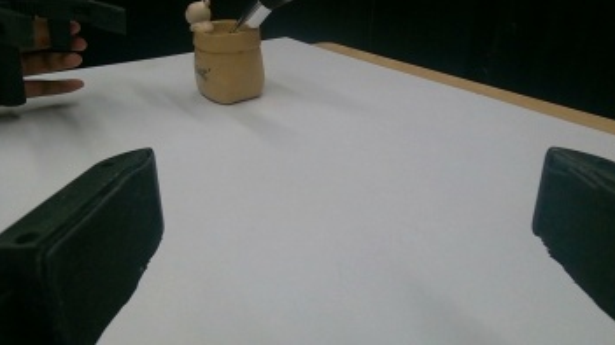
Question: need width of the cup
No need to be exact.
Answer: 0.07 m.

